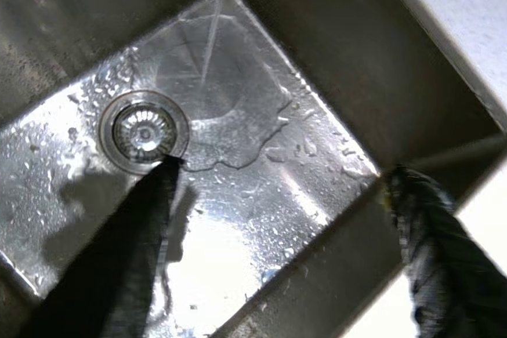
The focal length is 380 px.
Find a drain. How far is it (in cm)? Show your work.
Pixel: (142, 131)
Opposite edges: (103, 149), (181, 110)
Apparent size = √((181 - 103)² + (149 - 110)²) = 87 px
Real size ≈ 11.9 cm
Depth = focal length · real size / apparent size = 380 · 11.9 / 87 = 52.0 cm
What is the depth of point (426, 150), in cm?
46.3
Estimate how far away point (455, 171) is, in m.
0.43
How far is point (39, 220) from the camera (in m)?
0.47
